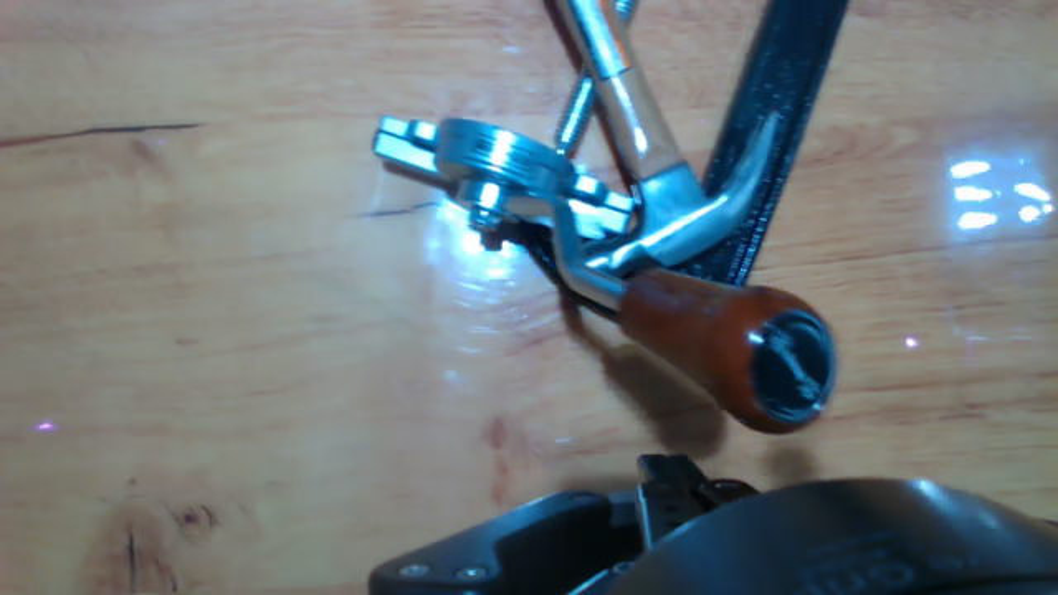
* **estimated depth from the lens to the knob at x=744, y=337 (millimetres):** 221
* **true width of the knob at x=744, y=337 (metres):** 0.04
